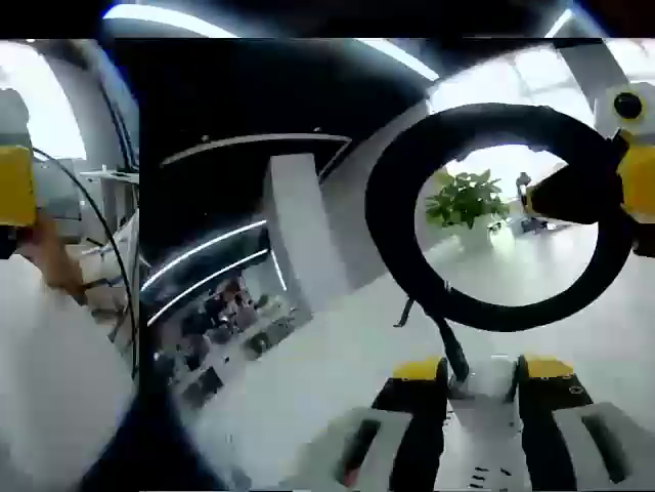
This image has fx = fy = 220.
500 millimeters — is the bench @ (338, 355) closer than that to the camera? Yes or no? yes
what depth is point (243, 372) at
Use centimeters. about 26.5 centimeters
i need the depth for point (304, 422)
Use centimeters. about 15.9 centimeters
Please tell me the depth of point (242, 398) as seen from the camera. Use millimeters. about 209 millimeters
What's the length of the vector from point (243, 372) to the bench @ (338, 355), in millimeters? about 148 millimeters
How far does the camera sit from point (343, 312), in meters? about 0.362 meters
